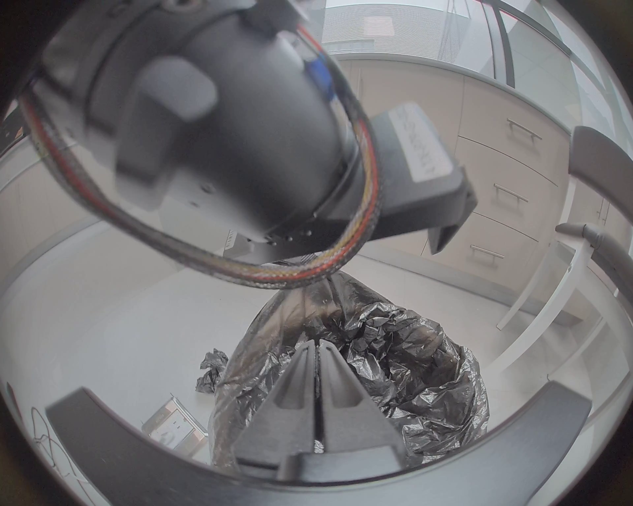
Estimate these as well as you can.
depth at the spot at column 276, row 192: 0.046 m
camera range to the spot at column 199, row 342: 0.341 m
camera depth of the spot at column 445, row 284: 0.640 m
